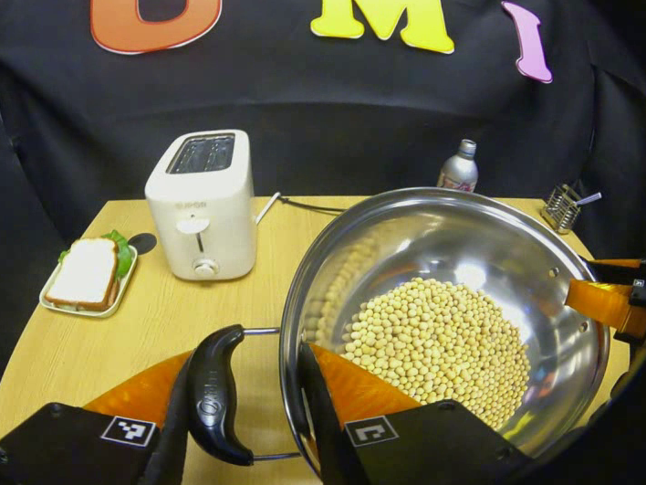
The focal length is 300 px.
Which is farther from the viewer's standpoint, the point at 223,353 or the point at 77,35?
the point at 77,35

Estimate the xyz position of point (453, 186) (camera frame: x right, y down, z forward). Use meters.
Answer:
(0.204, -0.092, 0.412)

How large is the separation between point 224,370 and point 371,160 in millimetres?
610

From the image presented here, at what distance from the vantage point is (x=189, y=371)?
0.10 m

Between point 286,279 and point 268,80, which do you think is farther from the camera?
point 268,80

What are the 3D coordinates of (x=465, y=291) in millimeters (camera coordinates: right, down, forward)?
(125, 48, 228)

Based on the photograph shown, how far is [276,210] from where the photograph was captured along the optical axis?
0.50 metres

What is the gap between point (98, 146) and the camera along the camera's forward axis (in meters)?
0.43

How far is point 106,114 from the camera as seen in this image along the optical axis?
0.40 metres

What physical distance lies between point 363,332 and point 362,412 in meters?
0.12

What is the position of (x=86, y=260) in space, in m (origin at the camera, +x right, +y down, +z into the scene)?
(-0.312, 0.033, 0.295)

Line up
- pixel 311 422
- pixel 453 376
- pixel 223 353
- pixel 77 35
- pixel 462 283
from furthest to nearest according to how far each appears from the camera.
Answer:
pixel 77 35 → pixel 462 283 → pixel 453 376 → pixel 223 353 → pixel 311 422

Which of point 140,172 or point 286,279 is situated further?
point 140,172

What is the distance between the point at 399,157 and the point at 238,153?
0.43 metres

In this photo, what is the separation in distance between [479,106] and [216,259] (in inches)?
28.51

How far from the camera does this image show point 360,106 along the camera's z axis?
545 millimetres

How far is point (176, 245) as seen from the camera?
30.4 centimetres

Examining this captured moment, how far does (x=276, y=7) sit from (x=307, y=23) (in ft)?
0.23

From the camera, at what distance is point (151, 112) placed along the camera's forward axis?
43.5 cm

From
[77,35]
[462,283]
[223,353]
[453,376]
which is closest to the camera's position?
[223,353]

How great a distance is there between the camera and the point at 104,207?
44.7 cm

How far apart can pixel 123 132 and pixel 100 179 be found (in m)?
0.14

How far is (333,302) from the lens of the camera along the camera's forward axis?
0.19 m
